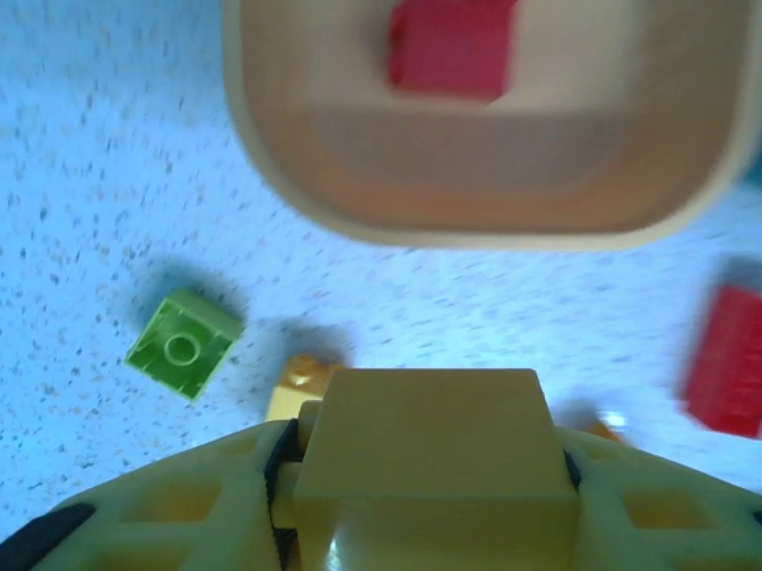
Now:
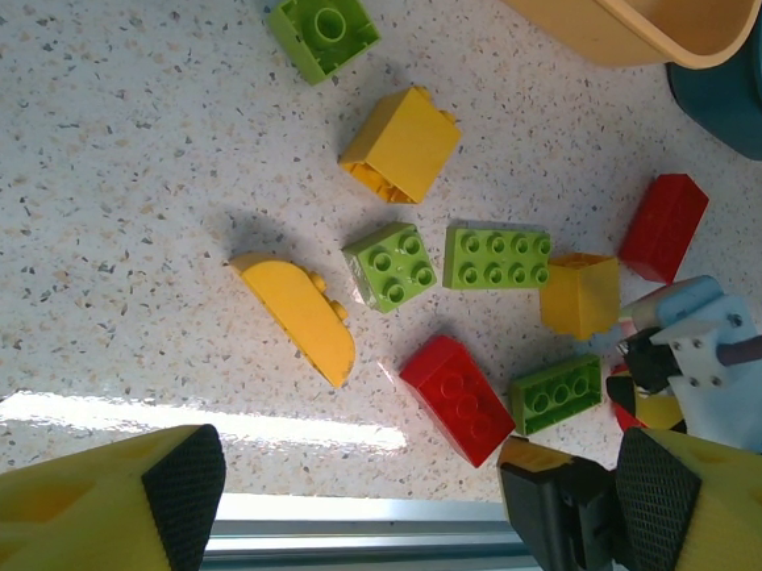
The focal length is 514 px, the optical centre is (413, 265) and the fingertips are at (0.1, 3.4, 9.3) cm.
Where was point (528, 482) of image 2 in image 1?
out of view
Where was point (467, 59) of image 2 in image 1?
[376, 273]
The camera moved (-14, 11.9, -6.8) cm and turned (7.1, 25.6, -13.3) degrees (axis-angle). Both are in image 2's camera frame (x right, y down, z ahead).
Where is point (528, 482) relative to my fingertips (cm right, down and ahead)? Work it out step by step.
Same point in image 1: out of view, so can't triangulate
Estimated depth ≈ 22.5 cm
Right of the camera = (x - centre x) × depth / focal length = (528 - 413) × 22.5 / 514 = 5.0 cm
Down from the camera = (y - centre y) × depth / focal length = (482 - 265) × 22.5 / 514 = 9.5 cm
From the fingertips = (right, down, depth) - fingertips = (5.0, 9.5, 22.5) - (0.1, 3.4, 9.3) = (4.9, 6.1, 13.2) cm
Between the fingers? no
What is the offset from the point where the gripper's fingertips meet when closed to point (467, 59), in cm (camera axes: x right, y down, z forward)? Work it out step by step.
Same point in image 1: (376, 273)
Lens distortion: small
Corrected for the turn = (376, 273) rotated by (-7.1, -25.6, 13.3) degrees = (111, 304)
Parallax in x = 111 - 467 = -356 px
Pixels from centre = 111 - 413 = -302 px
Depth = (focal length × move right - pixels from centre × move ahead) / parallax = (514 × (-14) - (-302) × (-6.8)) / (-356) = (-7196 - 2053.6) / (-356) = -9249.6 / (-356) = 26.0 cm
Right of the camera = (x - centre x) × depth / focal length = (467 - 413) × 26.0 / 514 = 2.7 cm
Down from the camera = (y - centre y) × depth / focal length = (59 - 265) × 26.0 / 514 = -10.4 cm
From the fingertips = (right, down, depth) - fingertips = (2.7, -10.4, 26.0) - (0.1, 3.4, 9.3) = (2.6, -13.8, 16.7) cm
Between the fingers? no
